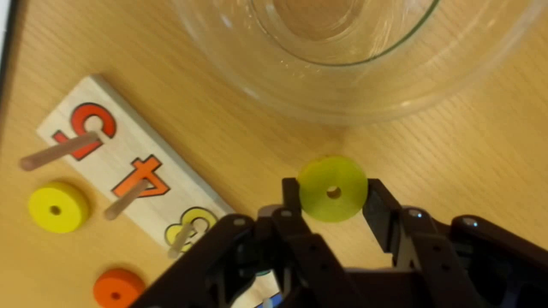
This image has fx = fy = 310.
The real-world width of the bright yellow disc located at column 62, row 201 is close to 1.6 in.
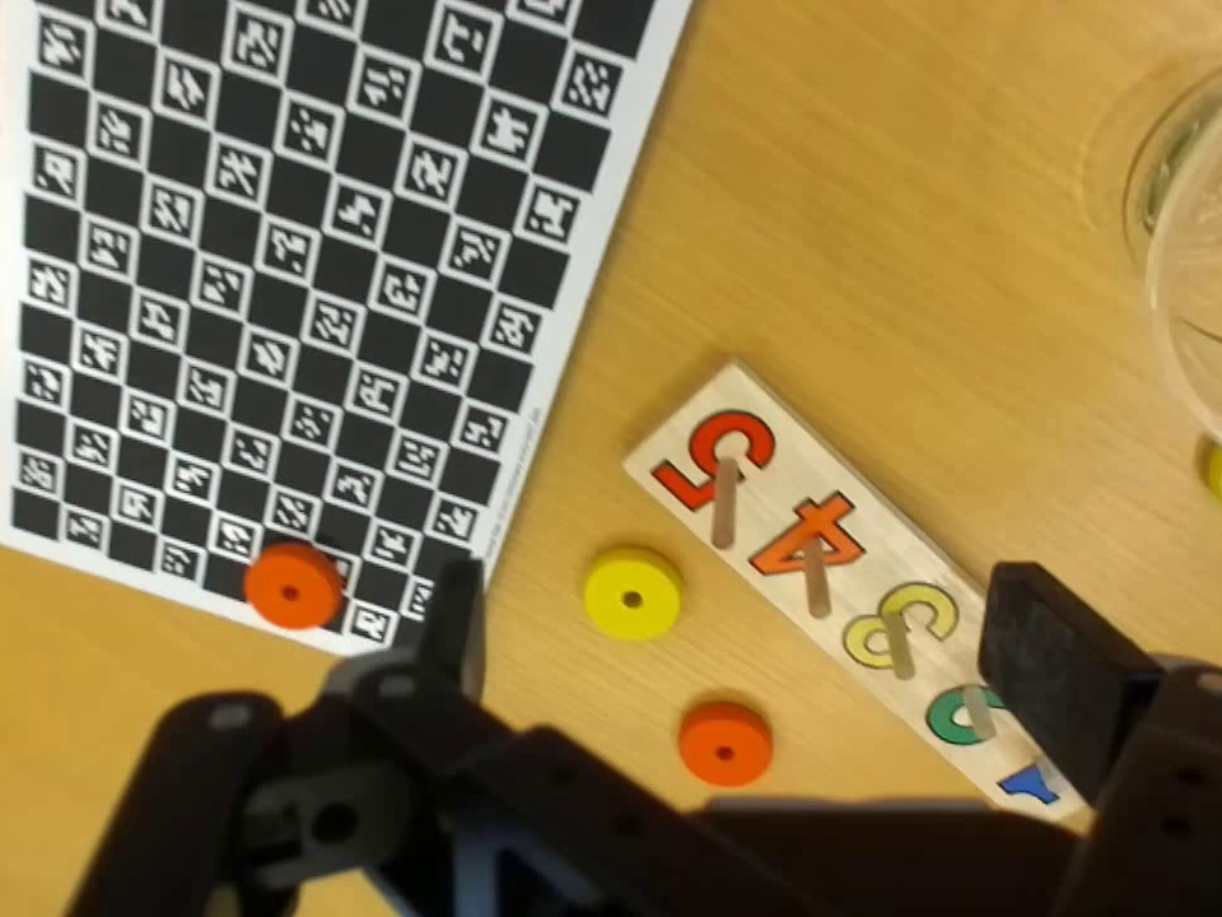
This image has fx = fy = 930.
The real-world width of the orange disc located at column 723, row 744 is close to 1.5 in.
